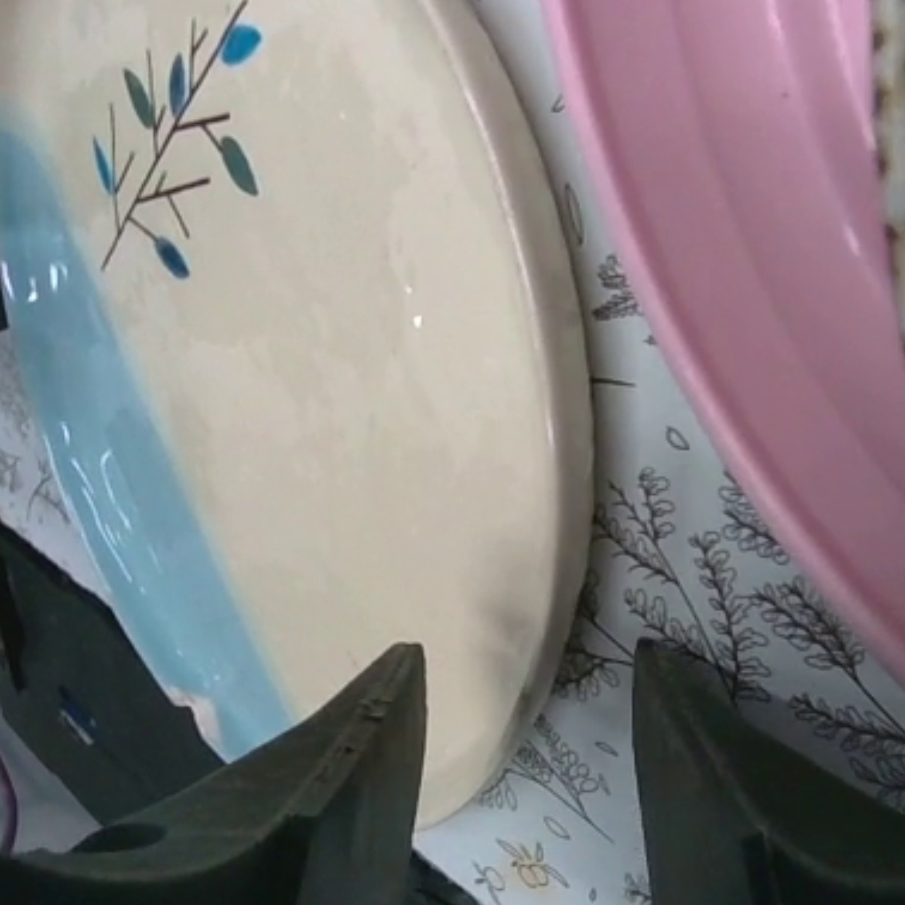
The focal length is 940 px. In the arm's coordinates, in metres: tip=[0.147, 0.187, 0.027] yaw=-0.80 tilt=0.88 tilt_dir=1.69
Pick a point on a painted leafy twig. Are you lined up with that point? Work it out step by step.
Painted leafy twig: pixel (166, 116)
Where the gripper would land if it went straight down: (551, 653)
Gap right in the image ~ -0.105 m
Gap up in the image ~ 0.084 m
Image right, in the arm's axes = (cos(yaw), sin(yaw)) = (cos(-0.80), sin(-0.80)) = (0.697, -0.717)
Image up, in the arm's axes = (-sin(yaw), cos(yaw)) = (0.717, 0.697)
Move = gap right * image right + gap up * image up = -0.105 * (0.697, -0.717) + 0.084 * (0.717, 0.697) = (-0.013, 0.134) m
Target = tip + move = (0.147, 0.187) + (-0.013, 0.134) = (0.134, 0.321) m
Distance to move = sqrt((-0.013)**2 + 0.134**2) = 0.135 m
Lined up (within 0.02 m)? 0.135 >= 0.02, so no
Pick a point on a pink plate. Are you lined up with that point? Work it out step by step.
Pink plate: pixel (714, 77)
Where the gripper would land if it went straight down: (551, 653)
Gap right in the image ~ 0.036 m
Gap up in the image ~ 0.081 m
Image right, in the arm's axes = (cos(yaw), sin(yaw)) = (cos(-0.80), sin(-0.80)) = (0.697, -0.717)
Image up, in the arm's axes = (-sin(yaw), cos(yaw)) = (0.717, 0.697)
Move = gap right * image right + gap up * image up = 0.036 * (0.697, -0.717) + 0.081 * (0.717, 0.697) = (0.083, 0.031) m
Target = tip + move = (0.147, 0.187) + (0.083, 0.031) = (0.230, 0.218) m
Distance to move = sqrt(0.083**2 + 0.031**2) = 0.089 m
Lined up (within 0.02 m)? 0.089 >= 0.02, so no
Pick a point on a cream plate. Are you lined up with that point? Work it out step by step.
Cream plate: pixel (288, 281)
Where the gripper would land if it went straight down: (551, 653)
Gap right in the image ~ -0.067 m
Gap up in the image ~ 0.054 m
Image right, in the arm's axes = (cos(yaw), sin(yaw)) = (cos(-0.80), sin(-0.80)) = (0.697, -0.717)
Image up, in the arm's axes = (-sin(yaw), cos(yaw)) = (0.717, 0.697)
Move = gap right * image right + gap up * image up = -0.067 * (0.697, -0.717) + 0.054 * (0.717, 0.697) = (-0.008, 0.086) m
Target = tip + move = (0.147, 0.187) + (-0.008, 0.086) = (0.139, 0.273) m
Distance to move = sqrt((-0.008)**2 + 0.086**2) = 0.086 m
Lined up (within 0.02 m)? 0.086 >= 0.02, so no
